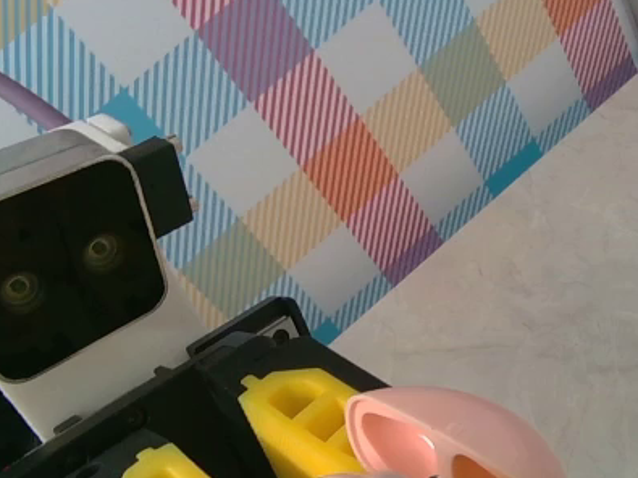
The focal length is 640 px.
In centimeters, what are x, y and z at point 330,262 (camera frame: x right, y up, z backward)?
(1.5, -2.9, -75.8)

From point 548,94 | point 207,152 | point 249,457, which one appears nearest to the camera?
point 249,457

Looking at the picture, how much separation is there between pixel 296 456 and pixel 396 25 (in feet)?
2.087

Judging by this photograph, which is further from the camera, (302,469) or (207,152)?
(207,152)

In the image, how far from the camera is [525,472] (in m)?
0.093

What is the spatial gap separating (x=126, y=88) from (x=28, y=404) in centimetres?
51.9

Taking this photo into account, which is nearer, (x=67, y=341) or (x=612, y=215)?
(x=67, y=341)

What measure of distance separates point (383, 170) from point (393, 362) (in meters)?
0.233

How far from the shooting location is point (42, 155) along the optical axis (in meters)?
0.134

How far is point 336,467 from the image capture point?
12.4 cm

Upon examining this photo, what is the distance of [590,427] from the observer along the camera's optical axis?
449 millimetres

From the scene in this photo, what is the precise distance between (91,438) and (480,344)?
47.9 cm

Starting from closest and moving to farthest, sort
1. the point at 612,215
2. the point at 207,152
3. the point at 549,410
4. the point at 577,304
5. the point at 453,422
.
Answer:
the point at 453,422 < the point at 549,410 < the point at 577,304 < the point at 612,215 < the point at 207,152

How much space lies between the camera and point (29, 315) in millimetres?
134

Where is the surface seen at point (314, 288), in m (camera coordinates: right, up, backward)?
(-0.005, -0.060, -0.761)

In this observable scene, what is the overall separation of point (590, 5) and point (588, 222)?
12.73 inches

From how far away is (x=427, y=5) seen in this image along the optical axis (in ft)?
2.301

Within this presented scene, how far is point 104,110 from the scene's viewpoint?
627 millimetres

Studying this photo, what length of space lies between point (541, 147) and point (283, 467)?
0.755m

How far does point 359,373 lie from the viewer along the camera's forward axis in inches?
5.74

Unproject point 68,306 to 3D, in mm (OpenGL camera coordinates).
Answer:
(-53, -15, -139)

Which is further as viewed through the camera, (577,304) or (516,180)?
(516,180)

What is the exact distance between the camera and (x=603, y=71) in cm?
81.0
